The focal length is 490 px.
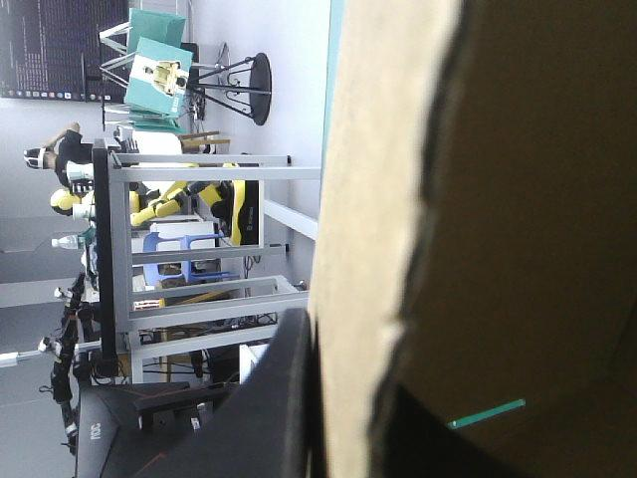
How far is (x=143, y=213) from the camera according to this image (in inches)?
127.07

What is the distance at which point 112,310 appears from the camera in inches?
68.43

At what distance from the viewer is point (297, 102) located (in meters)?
2.619

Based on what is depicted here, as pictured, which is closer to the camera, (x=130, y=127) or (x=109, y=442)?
(x=109, y=442)

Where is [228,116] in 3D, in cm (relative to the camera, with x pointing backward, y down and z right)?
(-387.7, -77.4, -67.8)

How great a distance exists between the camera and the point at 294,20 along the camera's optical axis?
8.539 ft

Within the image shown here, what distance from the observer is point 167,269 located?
3.687m

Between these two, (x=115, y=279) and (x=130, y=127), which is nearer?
(x=115, y=279)

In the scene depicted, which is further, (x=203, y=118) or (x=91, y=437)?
(x=203, y=118)

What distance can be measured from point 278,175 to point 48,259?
397.1 cm

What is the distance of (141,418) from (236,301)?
643 mm

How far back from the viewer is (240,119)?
359.3cm

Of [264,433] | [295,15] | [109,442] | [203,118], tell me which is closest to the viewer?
[264,433]

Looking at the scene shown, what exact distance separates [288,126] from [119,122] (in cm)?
114.0

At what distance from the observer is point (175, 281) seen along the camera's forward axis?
3.583m

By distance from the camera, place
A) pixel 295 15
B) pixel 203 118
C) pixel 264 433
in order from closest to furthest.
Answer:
pixel 264 433
pixel 295 15
pixel 203 118

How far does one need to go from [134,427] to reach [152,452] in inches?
4.75

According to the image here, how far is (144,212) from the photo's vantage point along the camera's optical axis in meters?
3.223

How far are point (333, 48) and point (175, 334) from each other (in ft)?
6.133

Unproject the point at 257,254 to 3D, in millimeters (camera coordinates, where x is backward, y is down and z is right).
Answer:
(-2928, 240, -342)

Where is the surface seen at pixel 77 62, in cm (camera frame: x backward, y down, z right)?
(-461.1, -141.1, -220.1)

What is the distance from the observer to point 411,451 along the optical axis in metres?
0.063
